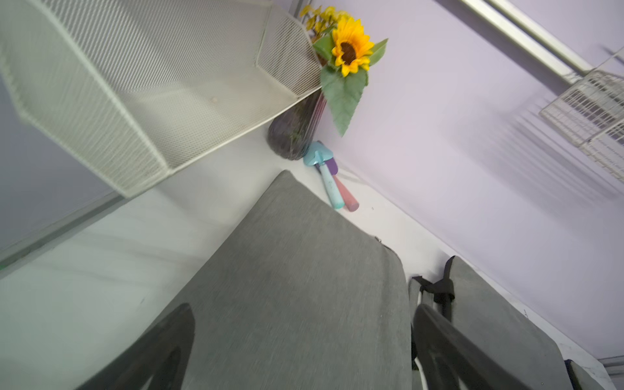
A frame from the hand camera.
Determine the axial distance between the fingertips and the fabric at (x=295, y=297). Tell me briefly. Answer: 5.0 inches or so.
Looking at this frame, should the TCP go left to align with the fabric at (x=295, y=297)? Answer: yes
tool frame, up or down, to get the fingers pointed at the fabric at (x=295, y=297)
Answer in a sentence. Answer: It's down.
